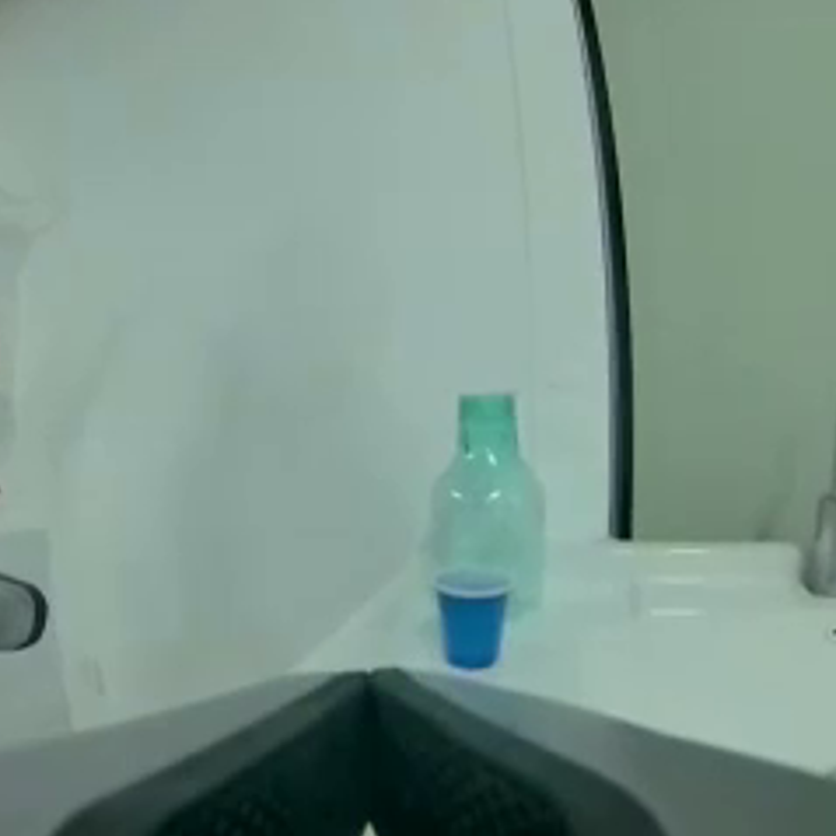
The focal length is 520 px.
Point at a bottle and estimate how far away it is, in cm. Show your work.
Location: (484, 519)
Opposite edges: (431, 505), (543, 505)
Apparent size = 543 - 431 = 112 px
Real size: about 12.2 cm
Depth = focal length * real size / apparent size = 520 * 12.2 / 112 = 56.6 cm
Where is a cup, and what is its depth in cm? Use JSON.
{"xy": [470, 599], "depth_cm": 43.2}
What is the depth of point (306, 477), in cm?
81.5
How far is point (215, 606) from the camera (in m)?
0.907
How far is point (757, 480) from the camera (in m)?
0.652
